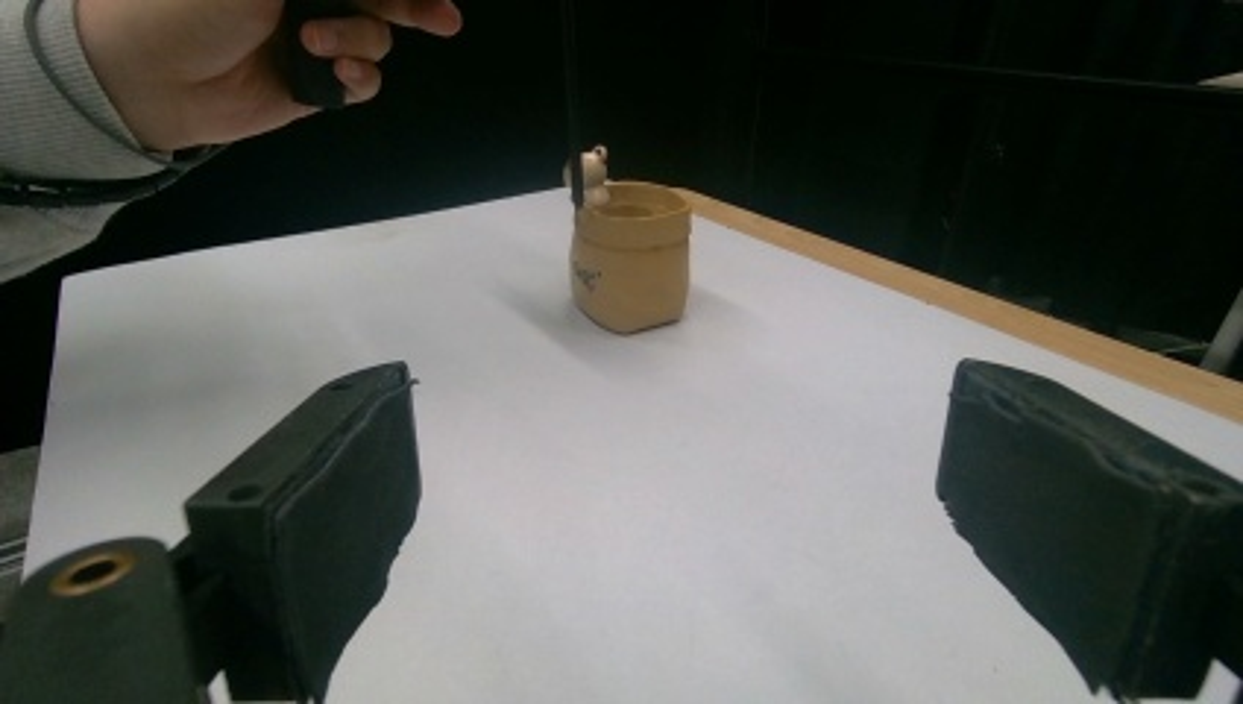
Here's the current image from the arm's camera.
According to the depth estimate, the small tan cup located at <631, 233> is 372 millimetres from the camera.
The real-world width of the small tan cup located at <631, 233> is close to 74 millimetres.
